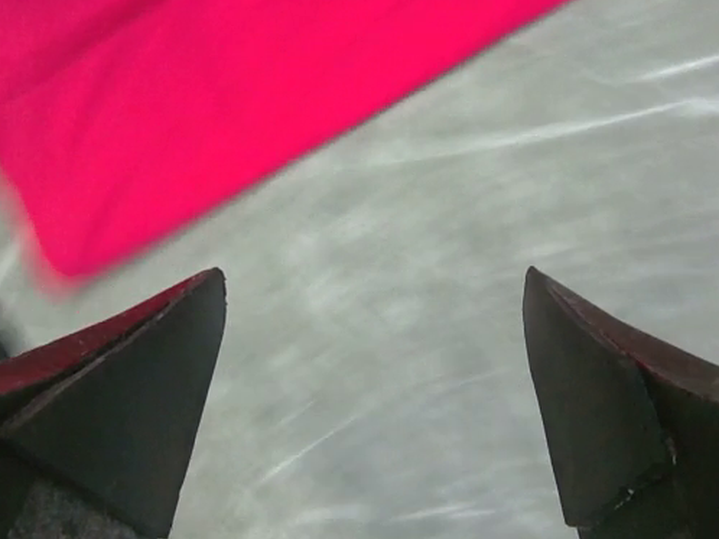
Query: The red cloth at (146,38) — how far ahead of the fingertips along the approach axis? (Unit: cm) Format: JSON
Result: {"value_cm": 19.0}
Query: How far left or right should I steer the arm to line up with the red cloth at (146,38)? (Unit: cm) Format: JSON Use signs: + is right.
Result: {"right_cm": -13.0}
